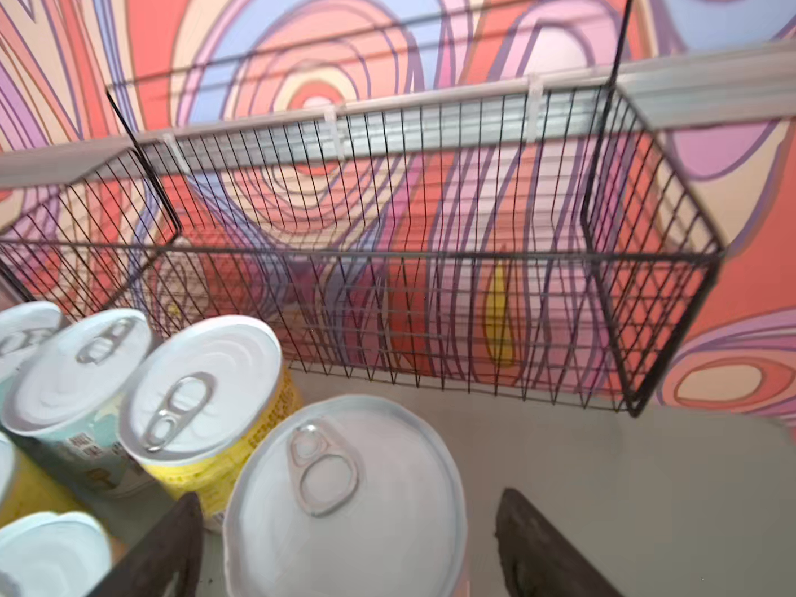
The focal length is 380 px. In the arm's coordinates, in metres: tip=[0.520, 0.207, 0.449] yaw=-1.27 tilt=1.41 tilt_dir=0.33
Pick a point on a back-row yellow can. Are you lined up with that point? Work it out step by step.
Back-row yellow can: at (205, 397)
Where the gripper would land if lowered straight down: (351, 548)
Gap right in the image ≈ -0.063 m
Gap up in the image ≈ 0.061 m
Image right, in the arm's axes = (cos(yaw), sin(yaw)) = (cos(-1.27), sin(-1.27)) = (0.296, -0.955)
Image up, in the arm's axes = (-sin(yaw), cos(yaw)) = (0.955, 0.296)
Move = gap right × image right + gap up × image up = -0.063 × (0.296, -0.955) + 0.061 × (0.955, 0.296) = (0.040, 0.078) m
New position = tip + move = (0.520, 0.207) + (0.040, 0.078) = (0.560, 0.285) m
Length of the move = √(0.040² + 0.078²) = 0.088 m
Lined up (within 0.02 m)? 0.088 ≥ 0.02, so no
